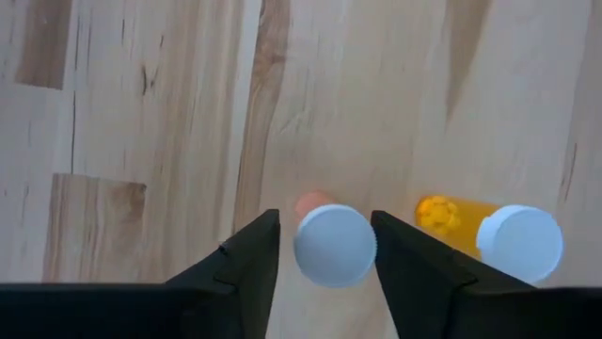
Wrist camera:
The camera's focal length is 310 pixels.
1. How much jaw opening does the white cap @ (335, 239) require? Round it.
1 inch
